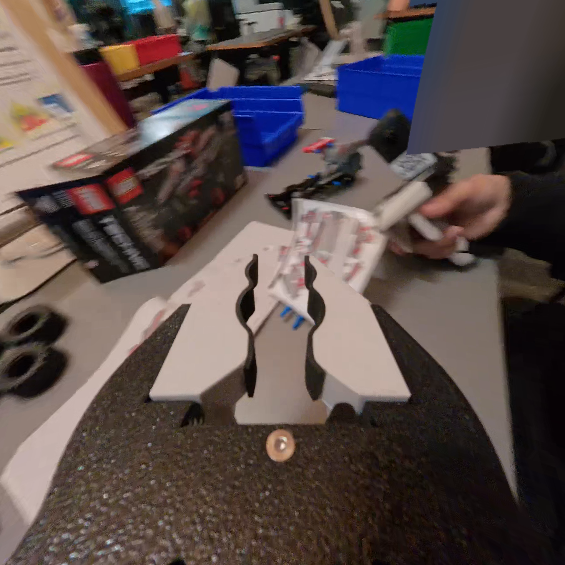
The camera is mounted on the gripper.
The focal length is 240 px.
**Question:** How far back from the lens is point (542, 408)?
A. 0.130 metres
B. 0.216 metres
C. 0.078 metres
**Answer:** B. 0.216 metres

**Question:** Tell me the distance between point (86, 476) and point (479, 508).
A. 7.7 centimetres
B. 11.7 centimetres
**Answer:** A. 7.7 centimetres

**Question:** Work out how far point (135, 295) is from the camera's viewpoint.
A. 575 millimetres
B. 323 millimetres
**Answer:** B. 323 millimetres

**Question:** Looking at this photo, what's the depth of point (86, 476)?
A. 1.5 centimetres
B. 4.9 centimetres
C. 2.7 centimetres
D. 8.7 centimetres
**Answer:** B. 4.9 centimetres

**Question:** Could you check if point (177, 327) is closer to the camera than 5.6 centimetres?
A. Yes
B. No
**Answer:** B. No

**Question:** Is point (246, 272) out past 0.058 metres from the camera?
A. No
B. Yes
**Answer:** B. Yes

